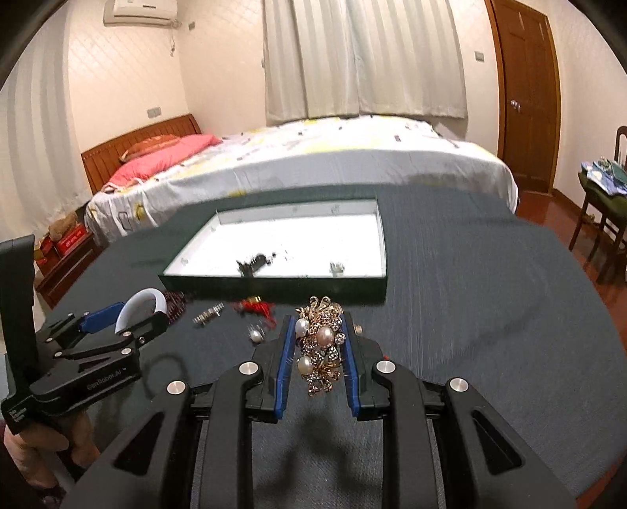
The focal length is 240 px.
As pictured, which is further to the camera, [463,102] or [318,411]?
[463,102]

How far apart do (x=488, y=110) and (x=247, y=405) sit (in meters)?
2.398

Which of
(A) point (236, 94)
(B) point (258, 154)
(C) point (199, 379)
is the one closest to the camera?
(C) point (199, 379)

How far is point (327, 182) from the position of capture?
65.0 cm

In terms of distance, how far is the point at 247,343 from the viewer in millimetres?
243

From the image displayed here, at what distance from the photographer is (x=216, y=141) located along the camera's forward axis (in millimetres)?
1642

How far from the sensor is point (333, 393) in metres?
0.185

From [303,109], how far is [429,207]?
1.779 meters

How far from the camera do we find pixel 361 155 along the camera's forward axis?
23.62 inches

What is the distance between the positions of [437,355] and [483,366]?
0.051 meters

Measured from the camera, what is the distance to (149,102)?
145.6 centimetres

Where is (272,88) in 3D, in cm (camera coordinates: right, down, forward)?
(-35.7, -142.0, 168.4)

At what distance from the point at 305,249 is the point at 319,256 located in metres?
0.030

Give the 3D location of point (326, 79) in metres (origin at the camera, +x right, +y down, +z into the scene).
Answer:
(0.096, -1.393, 1.557)

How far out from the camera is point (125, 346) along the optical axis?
0.116 metres

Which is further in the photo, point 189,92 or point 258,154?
point 189,92

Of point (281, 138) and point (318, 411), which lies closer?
point (318, 411)

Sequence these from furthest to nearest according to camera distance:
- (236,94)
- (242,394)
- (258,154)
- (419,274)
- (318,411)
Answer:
1. (236,94)
2. (258,154)
3. (419,274)
4. (318,411)
5. (242,394)

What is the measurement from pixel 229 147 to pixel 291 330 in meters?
1.440

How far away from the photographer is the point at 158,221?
0.862 meters

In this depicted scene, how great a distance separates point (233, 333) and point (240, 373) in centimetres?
20.0

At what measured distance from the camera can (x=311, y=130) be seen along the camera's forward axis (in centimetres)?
122.5

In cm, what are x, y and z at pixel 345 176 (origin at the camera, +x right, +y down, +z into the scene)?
(8.5, -21.4, 63.2)
